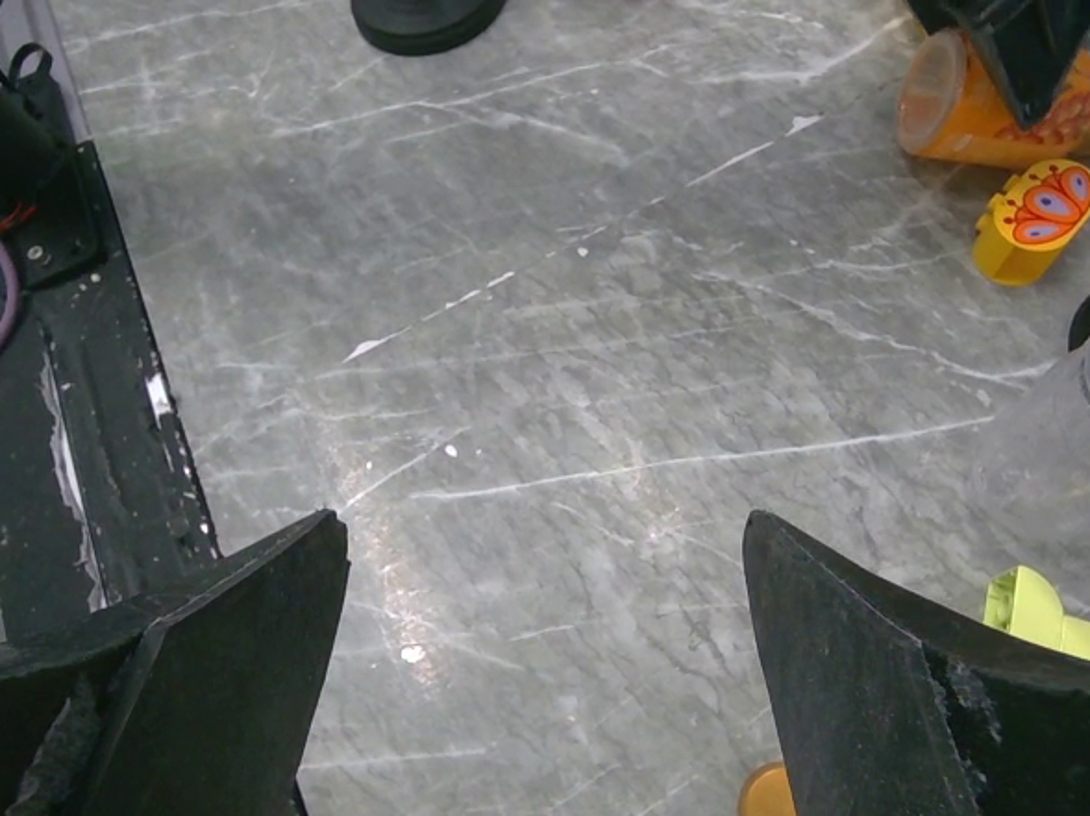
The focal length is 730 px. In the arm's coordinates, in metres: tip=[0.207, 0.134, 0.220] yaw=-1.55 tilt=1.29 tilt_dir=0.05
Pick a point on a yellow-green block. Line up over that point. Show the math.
Yellow-green block: pixel (1046, 620)
Going straight down, the gripper lands at: (614, 657)
Gap right in the picture ≈ 0.181 m
Gap up in the picture ≈ 0.008 m
Picture right, in the arm's axes = (cos(yaw), sin(yaw)) = (cos(-1.55), sin(-1.55)) = (0.021, -1.000)
Picture up, in the arm's axes = (-sin(yaw), cos(yaw)) = (1.000, 0.021)
Move = gap right × picture right + gap up × picture up = 0.181 × (0.021, -1.000) + 0.008 × (1.000, 0.021) = (0.012, -0.181) m
Target = tip + move = (0.207, 0.134) + (0.012, -0.181) = (0.219, -0.047) m
Length of the move = √(0.012² + (-0.181)²) = 0.181 m
Lined up to begin with (within 0.02 m)? 0.181 ≥ 0.02, so no
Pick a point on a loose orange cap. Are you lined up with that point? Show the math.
Loose orange cap: pixel (772, 815)
Going straight down, the gripper lands at: (614, 657)
Gap right in the picture ≈ 0.066 m
Gap up in the picture ≈ -0.065 m
Picture right, in the arm's axes = (cos(yaw), sin(yaw)) = (cos(-1.55), sin(-1.55)) = (0.021, -1.000)
Picture up, in the arm's axes = (-sin(yaw), cos(yaw)) = (1.000, 0.021)
Move = gap right × picture right + gap up × picture up = 0.066 × (0.021, -1.000) + (-0.065) × (1.000, 0.021) = (-0.064, -0.067) m
Target = tip + move = (0.207, 0.134) + (-0.064, -0.067) = (0.143, 0.067) m
Length of the move = √((-0.064)² + (-0.067)²) = 0.093 m
Lined up (within 0.02 m)? 0.093 ≥ 0.02, so no
